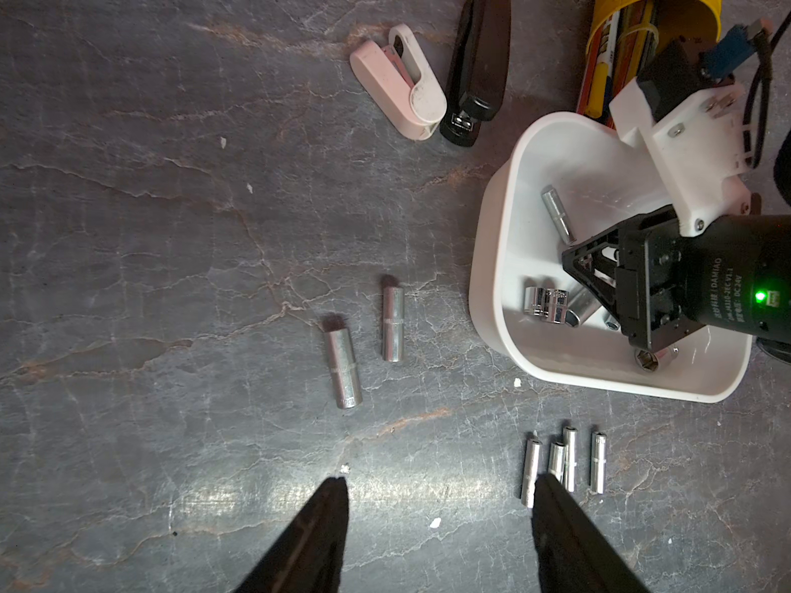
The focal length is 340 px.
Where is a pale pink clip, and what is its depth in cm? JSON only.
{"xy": [399, 83], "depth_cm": 22.6}
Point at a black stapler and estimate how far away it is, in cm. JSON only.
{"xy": [474, 74], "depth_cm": 22.3}
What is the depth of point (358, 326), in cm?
23.6
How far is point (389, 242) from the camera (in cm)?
24.5
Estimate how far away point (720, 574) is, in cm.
35.8
